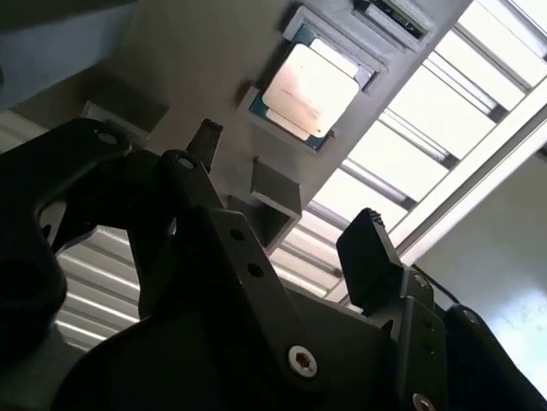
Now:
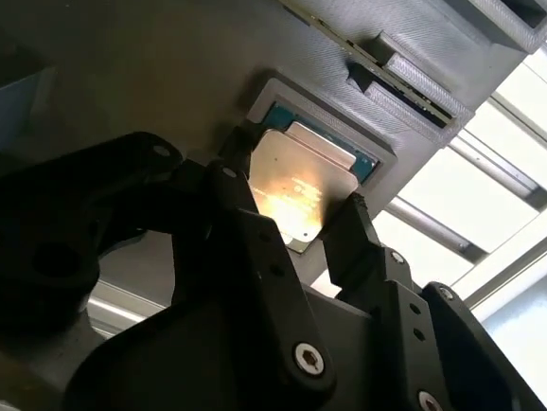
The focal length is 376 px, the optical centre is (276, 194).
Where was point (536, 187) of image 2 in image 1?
[495, 105]
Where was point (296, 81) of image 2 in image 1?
[317, 12]
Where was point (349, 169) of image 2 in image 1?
[353, 78]
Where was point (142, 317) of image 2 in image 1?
hidden
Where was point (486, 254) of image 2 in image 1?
[458, 161]
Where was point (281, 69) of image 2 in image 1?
[306, 2]
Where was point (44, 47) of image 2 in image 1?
out of view
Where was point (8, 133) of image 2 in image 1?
[112, 45]
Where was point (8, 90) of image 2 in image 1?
[122, 9]
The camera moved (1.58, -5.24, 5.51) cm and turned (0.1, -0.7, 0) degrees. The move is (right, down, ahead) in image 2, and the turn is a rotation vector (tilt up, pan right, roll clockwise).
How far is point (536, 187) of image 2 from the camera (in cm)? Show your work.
In image 1: (495, 105)
Lens distortion: small
Corrected for the turn = (495, 105) rotated by (-0.1, 0.7, 0) degrees = (501, 105)
Disparity in y = 105 - 187 = -82 px
Pixels from centre = 105 - 194 = -89 px
Depth = (focal length * move down - pixels from centre * move ahead) / disparity = (376 * (-5.24) - (-89) * 5.51) / (-82) = (-1970.24 - (-490.39)) / (-82) = -1479.85 / (-82) = 18.0 cm
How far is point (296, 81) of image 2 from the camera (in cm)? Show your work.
In image 1: (317, 12)
Lens distortion: small
Corrected for the turn = (317, 12) rotated by (-0.1, 0.7, 0) degrees = (322, 13)
Disparity in y = 13 - 81 = -68 px
Pixels from centre = 13 - 194 = -181 px
Depth = (focal length * move down - pixels from centre * move ahead) / disparity = (376 * (-5.24) - (-181) * 5.51) / (-68) = (-1970.24 - (-997.31)) / (-68) = -972.93 / (-68) = 14.3 cm
